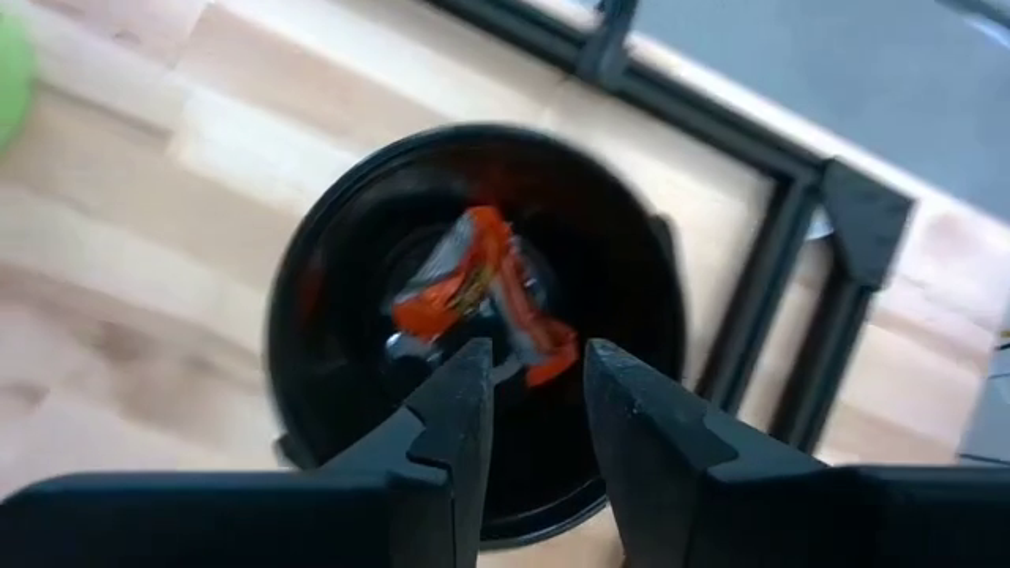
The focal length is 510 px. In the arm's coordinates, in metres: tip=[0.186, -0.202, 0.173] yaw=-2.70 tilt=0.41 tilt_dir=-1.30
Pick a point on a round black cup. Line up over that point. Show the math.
Round black cup: pixel (584, 281)
Spot straight below the gripper: (497, 329)
Gap right in the picture ≈ 0.043 m
Gap up in the picture ≈ 0.025 m
Picture right, in the arm's axes = (cos(yaw), sin(yaw)) = (cos(-2.70), sin(-2.70)) = (-0.904, -0.427)
Picture up, in the arm's axes = (-sin(yaw), cos(yaw)) = (0.427, -0.904)
Move = gap right · picture right + gap up · picture up = 0.043 · (-0.904, -0.427) + 0.025 · (0.427, -0.904) = (-0.028, -0.041) m
Goal = tip + move = (0.186, -0.202) + (-0.028, -0.041) = (0.158, -0.243) m
Length of the move = √((-0.028)² + (-0.041)²) = 0.050 m
Already lined up (within 0.02 m)? 0.050 ≥ 0.02, so no
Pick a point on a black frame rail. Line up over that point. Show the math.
Black frame rail: pixel (815, 182)
Spot straight below the gripper: (497, 329)
Gap right in the picture ≈ 0.186 m
Gap up in the picture ≈ 0.086 m
Picture right, in the arm's axes = (cos(yaw), sin(yaw)) = (cos(-2.70), sin(-2.70)) = (-0.904, -0.427)
Picture up, in the arm's axes = (-sin(yaw), cos(yaw)) = (0.427, -0.904)
Move = gap right · picture right + gap up · picture up = 0.186 · (-0.904, -0.427) + 0.086 · (0.427, -0.904) = (-0.131, -0.157) m
Goal = tip + move = (0.186, -0.202) + (-0.131, -0.157) = (0.055, -0.359) m
Length of the move = √((-0.131)² + (-0.157)²) = 0.204 m
Already lined up (within 0.02 m)? 0.204 ≥ 0.02, so no
